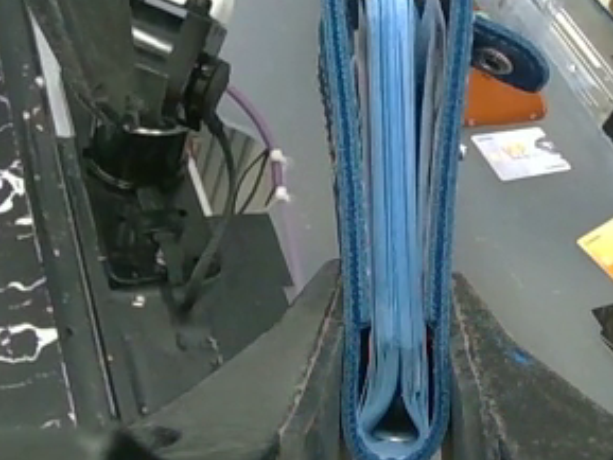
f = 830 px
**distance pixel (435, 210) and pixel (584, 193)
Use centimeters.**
64.7 cm

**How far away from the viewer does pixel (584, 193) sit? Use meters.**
0.715 m

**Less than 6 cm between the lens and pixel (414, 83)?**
nope

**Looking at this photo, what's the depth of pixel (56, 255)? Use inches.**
20.7 in

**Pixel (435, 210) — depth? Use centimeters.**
11.0 cm

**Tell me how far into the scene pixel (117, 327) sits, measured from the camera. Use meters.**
0.507 m

